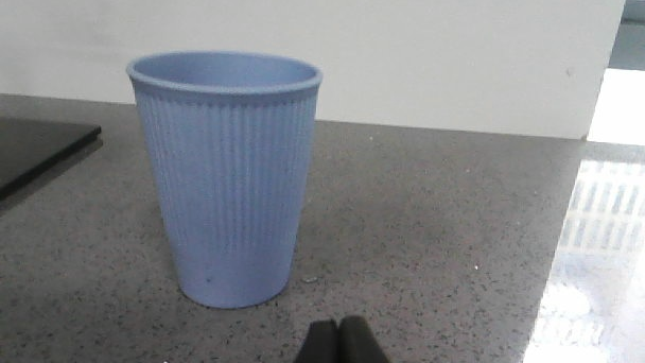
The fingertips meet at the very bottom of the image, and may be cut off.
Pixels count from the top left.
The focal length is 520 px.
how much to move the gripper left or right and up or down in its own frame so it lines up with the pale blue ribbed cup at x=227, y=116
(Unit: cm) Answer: 4.4 cm to the left / 3.7 cm up
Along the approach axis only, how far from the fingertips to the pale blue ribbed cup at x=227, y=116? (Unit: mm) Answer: about 102 mm
